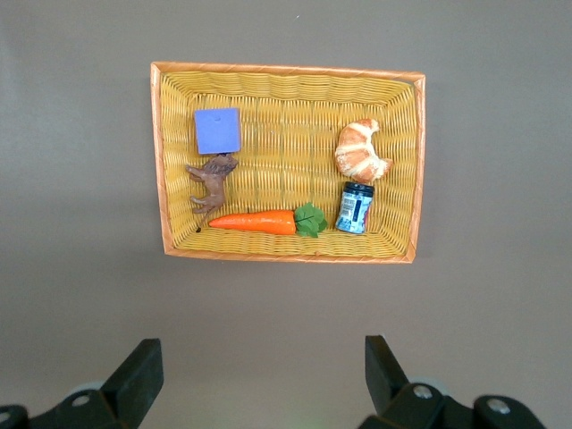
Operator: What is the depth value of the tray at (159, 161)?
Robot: 19.6 inches
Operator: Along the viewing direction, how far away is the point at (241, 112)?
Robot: 21.6 inches
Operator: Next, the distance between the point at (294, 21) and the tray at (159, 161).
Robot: 11.7 inches
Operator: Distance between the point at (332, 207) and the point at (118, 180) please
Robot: 14.0 inches
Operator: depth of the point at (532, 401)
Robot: 25.5 inches
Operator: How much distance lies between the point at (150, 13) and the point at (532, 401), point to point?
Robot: 37.5 inches
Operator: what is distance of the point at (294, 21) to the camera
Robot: 20.9 inches
